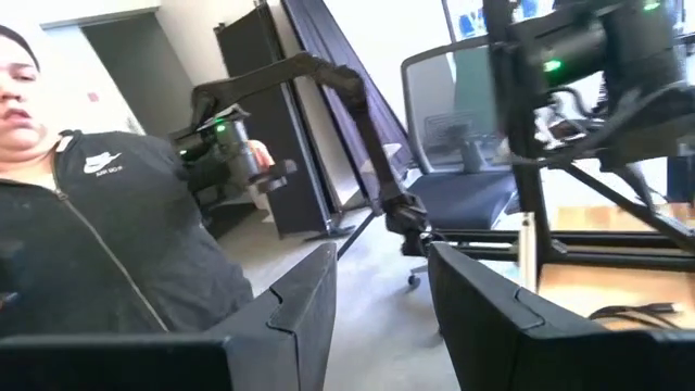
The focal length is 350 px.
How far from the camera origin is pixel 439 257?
9.4 cm

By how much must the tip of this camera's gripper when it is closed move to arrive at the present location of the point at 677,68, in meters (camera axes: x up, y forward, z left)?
(0.124, 0.179, -0.256)

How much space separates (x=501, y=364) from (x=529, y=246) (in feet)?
1.898

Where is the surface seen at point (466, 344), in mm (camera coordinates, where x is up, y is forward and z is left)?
(-33, 79, -25)

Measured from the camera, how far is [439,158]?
179.9cm

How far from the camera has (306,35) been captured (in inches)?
101.33

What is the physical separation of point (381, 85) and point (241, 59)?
4.238 ft

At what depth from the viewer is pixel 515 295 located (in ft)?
0.230

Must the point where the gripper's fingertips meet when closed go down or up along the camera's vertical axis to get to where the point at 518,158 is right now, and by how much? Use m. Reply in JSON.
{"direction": "up", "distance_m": 0.077}

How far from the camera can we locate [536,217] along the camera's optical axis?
58.6cm

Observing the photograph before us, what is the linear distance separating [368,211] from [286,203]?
28.73 inches

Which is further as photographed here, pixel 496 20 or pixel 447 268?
pixel 496 20

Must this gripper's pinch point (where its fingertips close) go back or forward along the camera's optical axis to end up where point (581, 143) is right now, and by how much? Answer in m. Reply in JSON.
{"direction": "forward", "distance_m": 0.250}

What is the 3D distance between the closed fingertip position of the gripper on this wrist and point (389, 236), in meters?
2.515

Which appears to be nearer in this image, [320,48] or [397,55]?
[320,48]

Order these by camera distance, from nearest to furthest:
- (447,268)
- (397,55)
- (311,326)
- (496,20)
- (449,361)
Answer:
(311,326), (447,268), (496,20), (449,361), (397,55)

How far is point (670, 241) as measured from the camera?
0.543 metres

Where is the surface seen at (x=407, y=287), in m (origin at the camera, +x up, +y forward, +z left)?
(-0.518, 2.001, -0.305)

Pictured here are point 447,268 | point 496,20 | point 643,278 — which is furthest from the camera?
point 643,278

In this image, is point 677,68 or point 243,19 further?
point 243,19

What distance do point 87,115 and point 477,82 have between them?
281.6 cm

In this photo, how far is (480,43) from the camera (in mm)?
1434

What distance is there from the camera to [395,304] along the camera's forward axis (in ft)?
6.266

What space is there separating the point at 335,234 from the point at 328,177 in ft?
1.612

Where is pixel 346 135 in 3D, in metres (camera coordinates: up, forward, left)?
(0.491, 2.844, 0.058)

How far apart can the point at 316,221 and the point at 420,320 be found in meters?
1.500

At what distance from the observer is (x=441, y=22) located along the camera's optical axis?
2.899 meters
